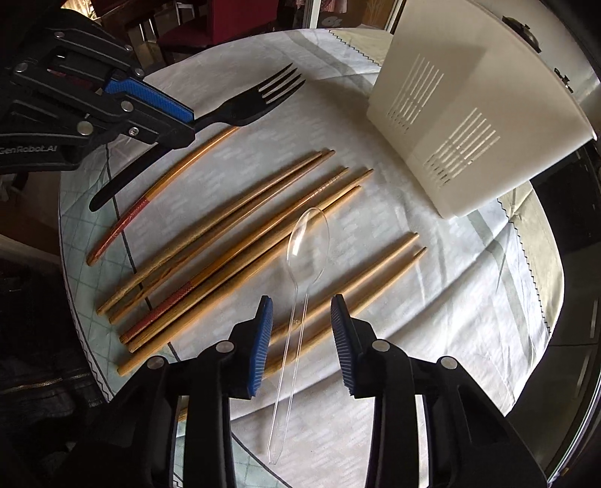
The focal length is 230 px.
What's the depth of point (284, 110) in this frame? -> 18.8 cm
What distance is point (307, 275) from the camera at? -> 15.4 cm
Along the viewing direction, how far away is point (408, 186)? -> 17.8 cm
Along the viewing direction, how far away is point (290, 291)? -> 15.1 cm
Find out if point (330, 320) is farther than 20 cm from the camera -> no
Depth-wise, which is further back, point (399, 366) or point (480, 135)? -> point (480, 135)
